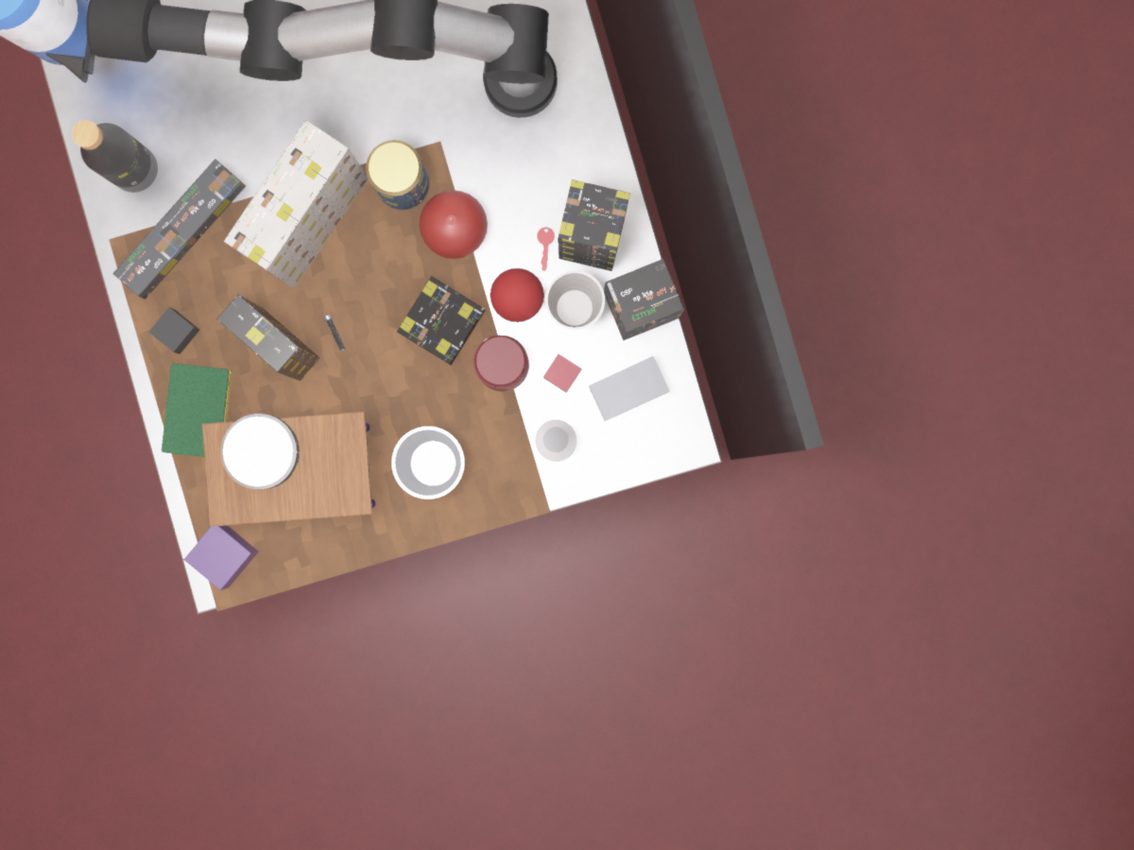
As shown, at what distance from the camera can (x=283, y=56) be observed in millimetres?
2059

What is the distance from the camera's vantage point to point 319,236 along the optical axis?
2.255 m

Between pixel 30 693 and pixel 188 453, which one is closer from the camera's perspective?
pixel 188 453

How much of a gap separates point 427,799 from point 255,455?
105.6 centimetres

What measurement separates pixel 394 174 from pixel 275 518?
42.4 centimetres

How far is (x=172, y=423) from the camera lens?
2278 millimetres

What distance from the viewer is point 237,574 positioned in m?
2.279

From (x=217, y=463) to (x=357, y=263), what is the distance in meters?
0.332

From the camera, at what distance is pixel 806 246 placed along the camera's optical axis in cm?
300.7

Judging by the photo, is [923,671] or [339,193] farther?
[923,671]

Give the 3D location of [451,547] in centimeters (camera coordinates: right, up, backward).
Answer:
(-18.5, -19.5, -299.3)

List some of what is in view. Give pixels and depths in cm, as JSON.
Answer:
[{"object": "jar", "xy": [501, 363], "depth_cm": 221.0}, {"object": "box", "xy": [643, 299], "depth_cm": 217.9}]

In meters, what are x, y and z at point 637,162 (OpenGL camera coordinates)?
(0.113, 0.421, -3.011)

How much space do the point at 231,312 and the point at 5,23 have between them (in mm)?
393

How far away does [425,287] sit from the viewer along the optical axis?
227.8cm

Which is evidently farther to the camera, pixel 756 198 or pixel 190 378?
pixel 756 198

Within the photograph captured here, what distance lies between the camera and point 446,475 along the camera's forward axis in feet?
7.538

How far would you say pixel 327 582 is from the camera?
117.75 inches
